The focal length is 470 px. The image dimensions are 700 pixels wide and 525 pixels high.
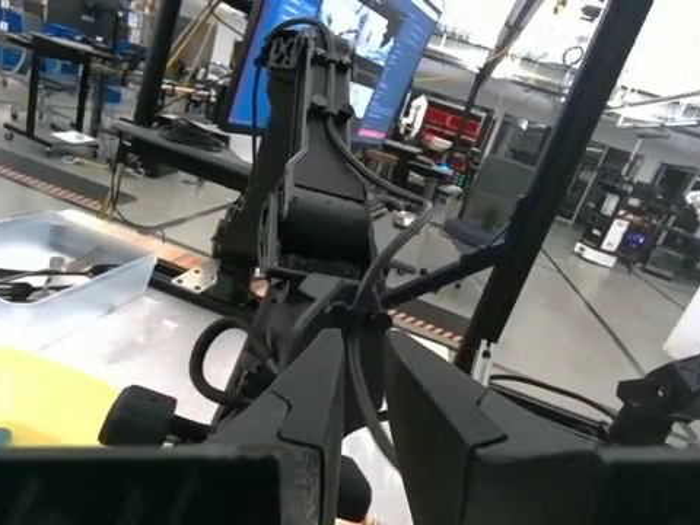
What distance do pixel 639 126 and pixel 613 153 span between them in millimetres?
332

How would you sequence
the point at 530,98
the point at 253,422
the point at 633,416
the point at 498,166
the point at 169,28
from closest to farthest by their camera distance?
the point at 253,422, the point at 633,416, the point at 169,28, the point at 498,166, the point at 530,98

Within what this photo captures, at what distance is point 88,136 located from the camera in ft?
13.887

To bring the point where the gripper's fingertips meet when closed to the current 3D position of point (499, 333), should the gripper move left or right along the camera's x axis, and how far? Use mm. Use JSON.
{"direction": "right", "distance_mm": 193}

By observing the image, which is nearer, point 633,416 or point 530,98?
point 633,416

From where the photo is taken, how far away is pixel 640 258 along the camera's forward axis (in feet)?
16.677

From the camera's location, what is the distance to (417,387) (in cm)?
8.0

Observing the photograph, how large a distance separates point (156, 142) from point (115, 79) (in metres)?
4.210

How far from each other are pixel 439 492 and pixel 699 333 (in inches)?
168.71

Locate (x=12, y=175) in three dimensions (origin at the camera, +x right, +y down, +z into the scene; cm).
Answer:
(-240.5, -61.9, 320.0)

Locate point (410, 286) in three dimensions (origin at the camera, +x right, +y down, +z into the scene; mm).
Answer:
(78, 32, 625)

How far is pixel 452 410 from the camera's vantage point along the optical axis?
69 mm

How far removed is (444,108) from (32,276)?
4280 millimetres

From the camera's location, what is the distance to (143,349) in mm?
547

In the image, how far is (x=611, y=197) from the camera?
508.2 centimetres

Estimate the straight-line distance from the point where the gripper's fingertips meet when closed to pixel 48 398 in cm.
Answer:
38.4

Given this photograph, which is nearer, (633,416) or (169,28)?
(633,416)

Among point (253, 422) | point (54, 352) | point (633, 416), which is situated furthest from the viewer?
point (633, 416)

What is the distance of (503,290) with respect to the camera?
0.612m

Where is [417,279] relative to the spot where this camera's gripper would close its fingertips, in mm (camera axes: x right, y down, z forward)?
(85, 2, 519)

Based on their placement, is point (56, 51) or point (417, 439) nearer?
point (417, 439)

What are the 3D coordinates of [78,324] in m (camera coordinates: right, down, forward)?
(-0.327, 0.075, 0.546)

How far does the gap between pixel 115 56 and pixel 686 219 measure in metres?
5.612

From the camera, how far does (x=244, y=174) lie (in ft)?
3.420

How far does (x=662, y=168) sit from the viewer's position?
4829mm

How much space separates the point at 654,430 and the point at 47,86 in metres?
5.271

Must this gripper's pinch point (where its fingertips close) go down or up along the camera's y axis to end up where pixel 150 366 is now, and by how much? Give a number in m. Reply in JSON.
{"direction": "down", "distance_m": 0.098}
